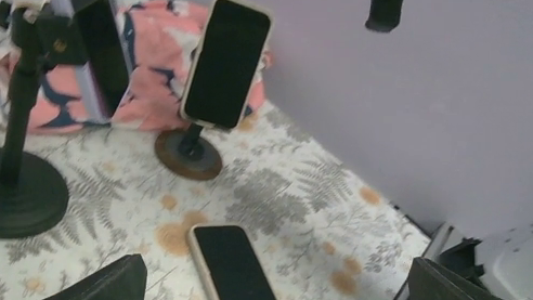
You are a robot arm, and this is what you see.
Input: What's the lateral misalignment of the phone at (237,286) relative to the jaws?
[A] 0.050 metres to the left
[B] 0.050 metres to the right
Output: A
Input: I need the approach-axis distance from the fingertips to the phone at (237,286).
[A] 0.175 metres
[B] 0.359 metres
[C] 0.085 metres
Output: A
